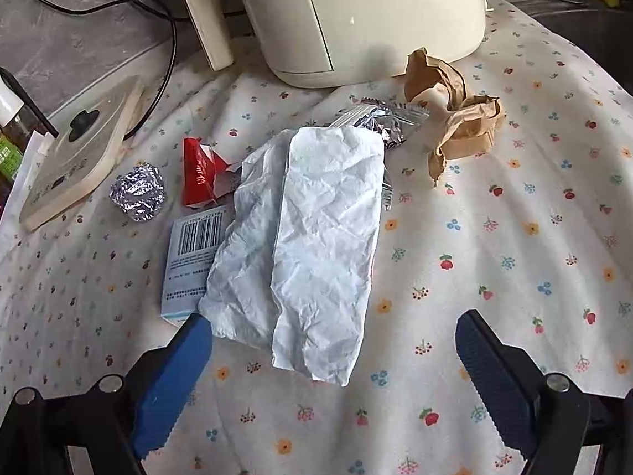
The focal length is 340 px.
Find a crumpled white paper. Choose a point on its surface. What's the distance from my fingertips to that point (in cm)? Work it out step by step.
Where the fingertips would meet: pixel (334, 314), depth ≈ 12.9 cm
Crumpled white paper: pixel (315, 250), depth ≈ 14.5 cm
Forward = object depth - fingertip depth = 14.5 - 12.9 = 1.6 cm
Right of the fingertips ≈ -0.8 cm
Down from the fingertips ≈ -2.4 cm
Straight-line distance = sqrt(forward^2 + right^2 + down^2) = sqrt(1.6^2 + (-0.8)^2 + (-2.4)^2) = 3.0 cm
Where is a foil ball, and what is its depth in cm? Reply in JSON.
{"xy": [138, 192], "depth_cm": 21.8}
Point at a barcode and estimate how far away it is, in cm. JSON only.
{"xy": [201, 233], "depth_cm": 18.2}
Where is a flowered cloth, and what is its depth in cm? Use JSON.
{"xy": [553, 261], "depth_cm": 14.4}
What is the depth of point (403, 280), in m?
0.159
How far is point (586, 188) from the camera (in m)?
0.156
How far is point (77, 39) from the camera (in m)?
0.337
